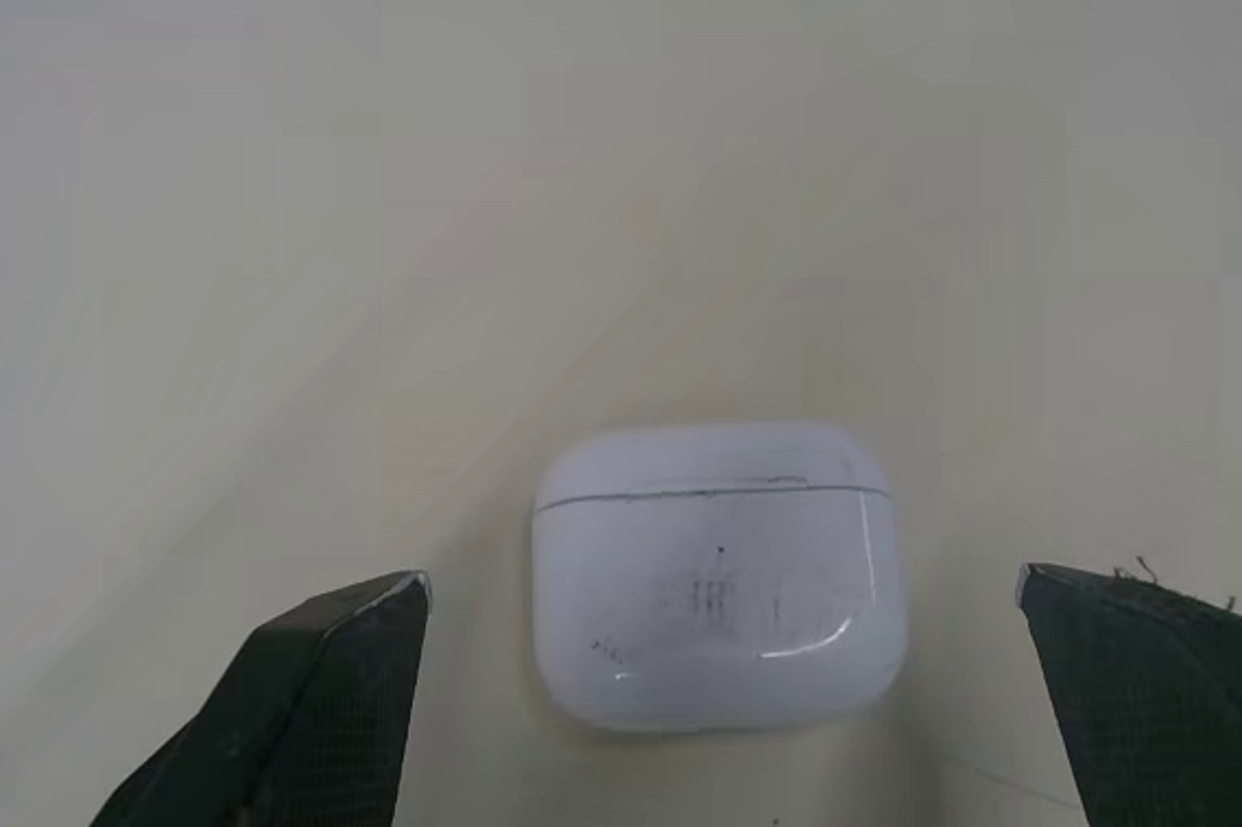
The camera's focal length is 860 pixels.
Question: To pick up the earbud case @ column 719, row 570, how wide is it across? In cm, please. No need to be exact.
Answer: 5

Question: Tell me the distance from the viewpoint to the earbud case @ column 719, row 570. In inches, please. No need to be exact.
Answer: 4

